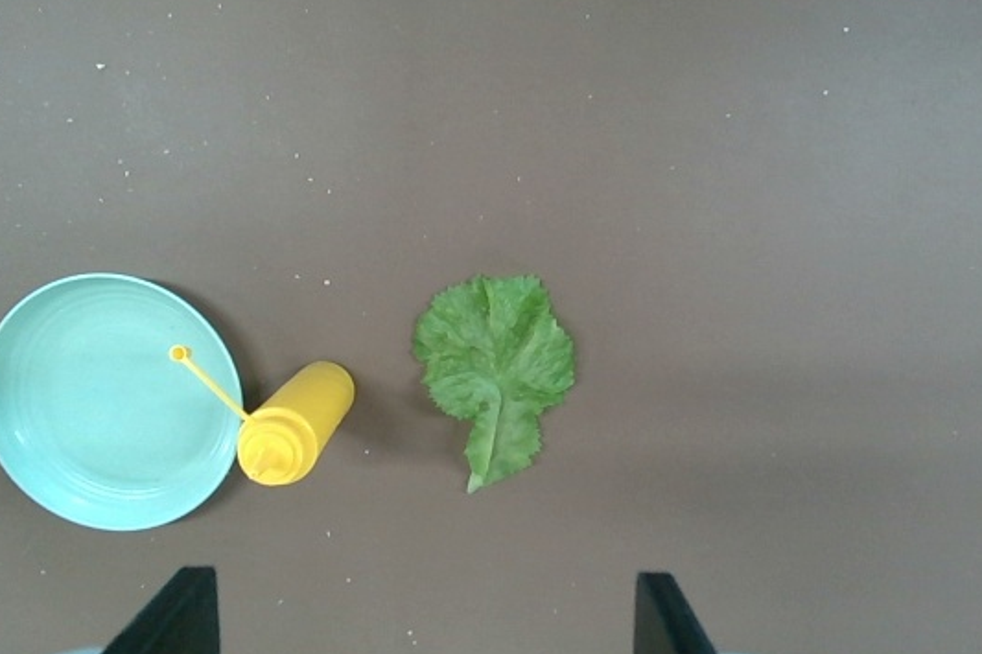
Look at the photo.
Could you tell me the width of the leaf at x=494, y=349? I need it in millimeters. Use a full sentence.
For the leaf at x=494, y=349, the width is 111 mm.
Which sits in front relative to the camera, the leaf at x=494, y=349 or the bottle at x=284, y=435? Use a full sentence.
In the depth comparison of the leaf at x=494, y=349 and the bottle at x=284, y=435, the closer one is the bottle.
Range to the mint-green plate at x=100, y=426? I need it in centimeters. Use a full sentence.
Looking through the camera, the mint-green plate at x=100, y=426 is about 55 cm away.
